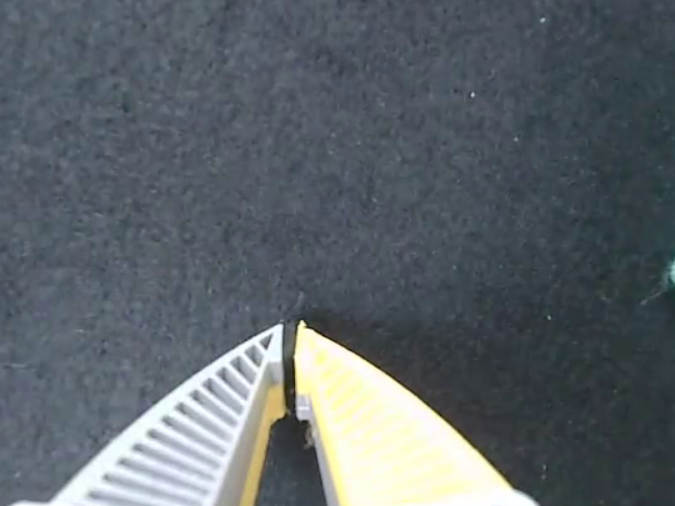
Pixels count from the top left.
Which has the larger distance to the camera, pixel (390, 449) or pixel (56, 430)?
pixel (56, 430)

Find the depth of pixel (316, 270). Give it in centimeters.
13.3 centimetres

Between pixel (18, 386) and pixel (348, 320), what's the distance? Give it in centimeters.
7.9 centimetres

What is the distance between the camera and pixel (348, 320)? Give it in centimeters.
13.3 centimetres

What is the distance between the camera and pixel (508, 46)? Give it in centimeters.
13.4 centimetres

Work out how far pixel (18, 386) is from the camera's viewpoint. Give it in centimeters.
13.1 centimetres

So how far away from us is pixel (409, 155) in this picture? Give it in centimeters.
13.3 centimetres

